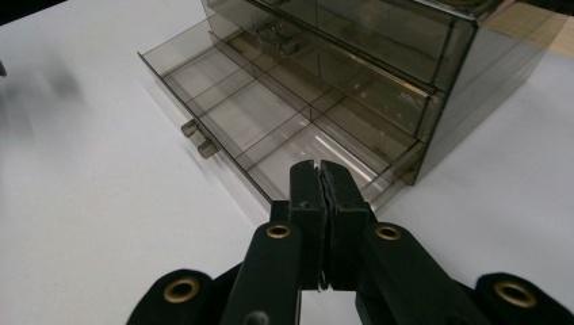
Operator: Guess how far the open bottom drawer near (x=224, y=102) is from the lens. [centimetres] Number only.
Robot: 24.3
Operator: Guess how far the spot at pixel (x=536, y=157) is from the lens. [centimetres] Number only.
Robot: 17.7
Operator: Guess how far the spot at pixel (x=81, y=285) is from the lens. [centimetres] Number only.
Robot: 17.2
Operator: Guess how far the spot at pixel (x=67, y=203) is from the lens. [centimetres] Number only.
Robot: 20.8
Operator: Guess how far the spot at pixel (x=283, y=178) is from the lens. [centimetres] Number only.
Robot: 19.3
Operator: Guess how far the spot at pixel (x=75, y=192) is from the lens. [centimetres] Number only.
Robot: 21.3
